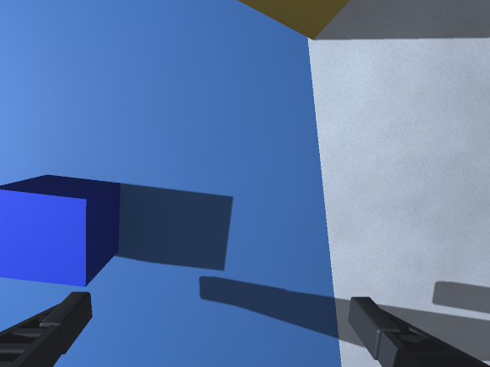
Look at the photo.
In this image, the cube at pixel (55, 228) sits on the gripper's left.
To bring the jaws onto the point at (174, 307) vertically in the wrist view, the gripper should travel 1.9 centimeters down.
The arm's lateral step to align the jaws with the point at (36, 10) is 7.0 centimeters to the left.
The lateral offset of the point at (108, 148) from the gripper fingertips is 4.7 centimeters to the left.
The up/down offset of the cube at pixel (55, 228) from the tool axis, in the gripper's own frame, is 3.1 centimeters up.
